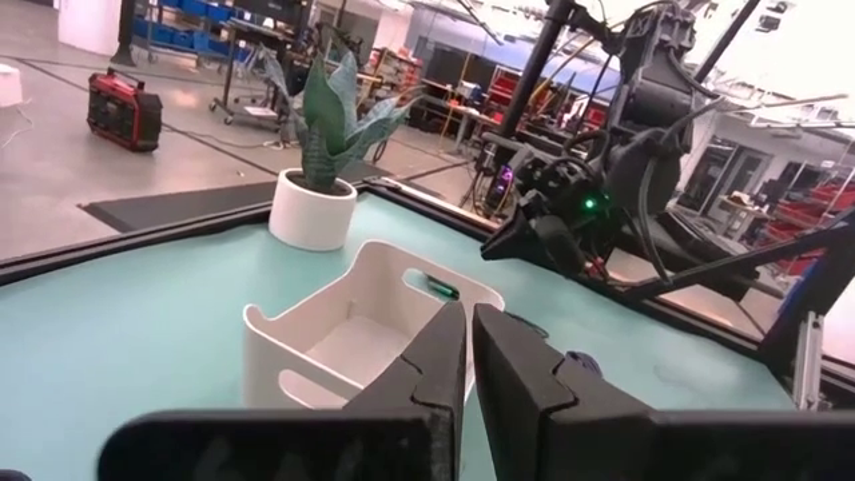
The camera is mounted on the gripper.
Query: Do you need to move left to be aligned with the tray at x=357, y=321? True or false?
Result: True.
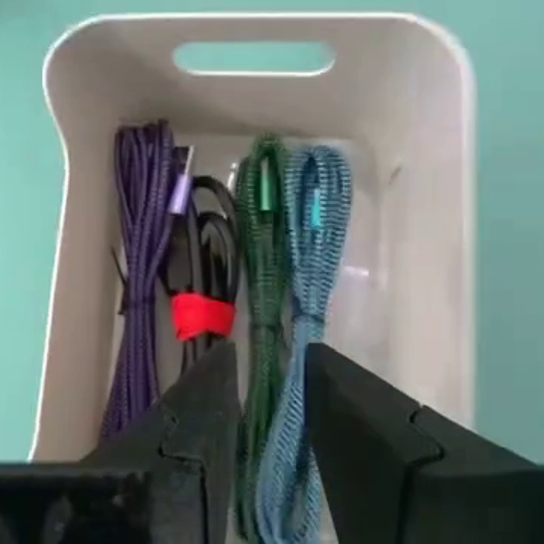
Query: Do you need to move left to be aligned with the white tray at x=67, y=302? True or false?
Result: True.
